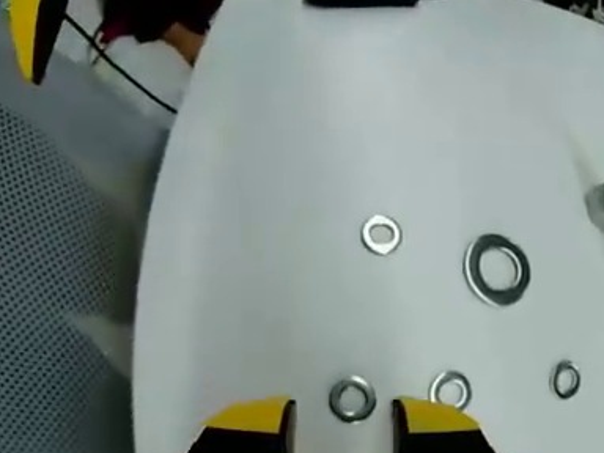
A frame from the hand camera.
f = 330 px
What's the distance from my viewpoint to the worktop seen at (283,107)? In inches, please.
7.8 inches
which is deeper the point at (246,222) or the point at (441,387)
the point at (246,222)
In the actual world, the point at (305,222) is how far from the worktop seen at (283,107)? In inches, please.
3.3 inches
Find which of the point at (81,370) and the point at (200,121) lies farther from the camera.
the point at (200,121)
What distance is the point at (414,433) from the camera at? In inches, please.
2.9 inches
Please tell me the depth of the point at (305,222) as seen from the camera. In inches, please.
6.3 inches
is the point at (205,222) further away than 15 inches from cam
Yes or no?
no
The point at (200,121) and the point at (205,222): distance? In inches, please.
3.0 inches
